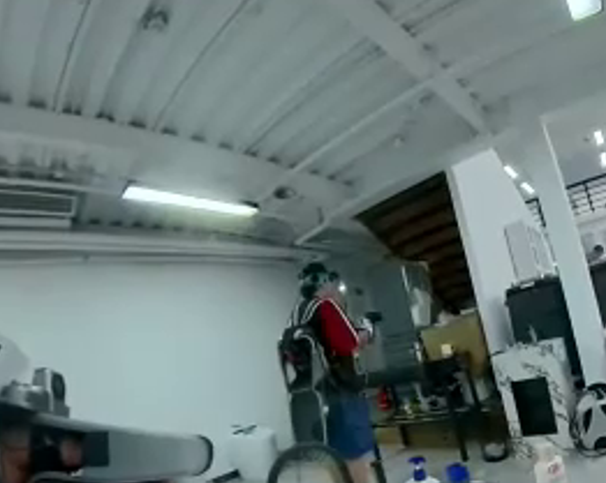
[request] What's the range from the camera to the surface at column 429, row 58? [meters]
[reply] Around 2.18 m.
[request] What's the depth to the surface at column 530, row 357? [meters]
[reply] Around 1.85 m.
[request] Is the surface at column 352, row 176 out past 5.7 m from the camera?
[reply] No.
[request] From the camera's viewpoint, is the surface at column 544, row 109 closer in than the surface at column 331, row 188?
[reply] Yes.
[request] how far away is the surface at column 359, row 72 from the camera in this shot
[meters]
[reply] Around 2.38 m.
[request] Checking: how far is the surface at column 491, row 172 from my camera right now? [meters]
[reply] Around 3.91 m.
